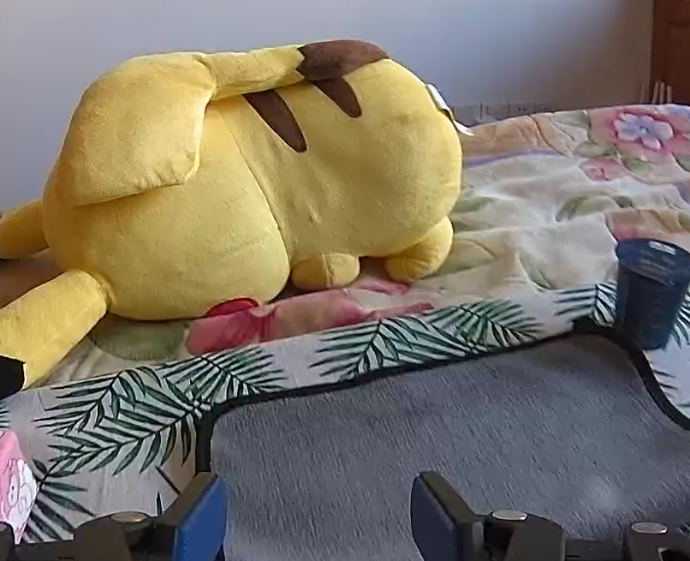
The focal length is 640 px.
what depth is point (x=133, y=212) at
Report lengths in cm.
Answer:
47.8
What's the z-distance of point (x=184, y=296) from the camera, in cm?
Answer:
50.9
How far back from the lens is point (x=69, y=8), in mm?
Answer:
1277
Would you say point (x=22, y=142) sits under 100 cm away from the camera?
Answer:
No.
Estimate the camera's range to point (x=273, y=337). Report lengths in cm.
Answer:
51.6
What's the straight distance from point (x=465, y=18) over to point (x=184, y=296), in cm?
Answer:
129.9
